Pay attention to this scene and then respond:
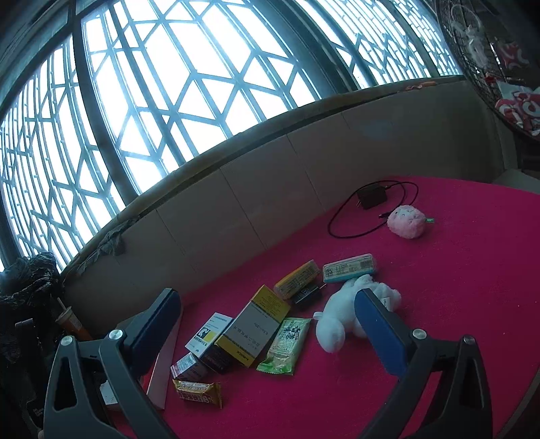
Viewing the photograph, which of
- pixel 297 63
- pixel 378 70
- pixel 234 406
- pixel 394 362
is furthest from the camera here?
pixel 378 70

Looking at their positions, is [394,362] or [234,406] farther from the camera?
[234,406]

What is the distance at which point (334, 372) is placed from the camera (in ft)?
0.59

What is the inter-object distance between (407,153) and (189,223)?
30.40 inches

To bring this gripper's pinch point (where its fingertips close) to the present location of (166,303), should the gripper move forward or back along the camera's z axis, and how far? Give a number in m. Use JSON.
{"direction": "back", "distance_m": 0.038}

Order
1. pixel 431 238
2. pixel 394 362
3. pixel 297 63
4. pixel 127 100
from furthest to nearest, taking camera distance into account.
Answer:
pixel 297 63
pixel 127 100
pixel 431 238
pixel 394 362

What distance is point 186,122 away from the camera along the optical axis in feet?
2.15

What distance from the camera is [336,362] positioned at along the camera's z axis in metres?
0.19

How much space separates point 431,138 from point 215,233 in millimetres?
940

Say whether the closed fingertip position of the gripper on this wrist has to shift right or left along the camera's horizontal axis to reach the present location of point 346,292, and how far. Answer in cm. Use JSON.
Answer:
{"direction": "right", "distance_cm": 8.9}

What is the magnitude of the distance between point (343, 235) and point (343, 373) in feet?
1.00

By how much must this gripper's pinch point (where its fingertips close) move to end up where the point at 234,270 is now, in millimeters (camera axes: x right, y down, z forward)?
(-90, 74, 425)

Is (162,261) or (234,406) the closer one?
(234,406)

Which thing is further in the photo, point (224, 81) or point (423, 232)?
point (224, 81)

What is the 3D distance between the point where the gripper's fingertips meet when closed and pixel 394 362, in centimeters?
8.8

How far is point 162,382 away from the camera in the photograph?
0.25 m

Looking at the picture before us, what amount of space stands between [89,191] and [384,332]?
97.2 cm

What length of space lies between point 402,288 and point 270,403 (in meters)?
0.22

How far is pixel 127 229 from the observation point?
48.6cm

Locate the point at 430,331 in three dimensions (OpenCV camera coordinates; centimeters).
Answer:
(17.4, 10.9, 15.2)

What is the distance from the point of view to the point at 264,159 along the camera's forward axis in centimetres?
51.9

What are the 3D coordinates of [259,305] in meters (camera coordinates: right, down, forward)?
(-0.011, 0.109, 0.286)

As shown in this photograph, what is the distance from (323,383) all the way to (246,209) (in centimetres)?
43.9

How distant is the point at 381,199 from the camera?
44.8 centimetres

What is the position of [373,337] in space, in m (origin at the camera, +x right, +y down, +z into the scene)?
(0.051, 0.052, 0.081)

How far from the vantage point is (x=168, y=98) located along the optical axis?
0.61 m

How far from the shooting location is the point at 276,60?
0.66 m
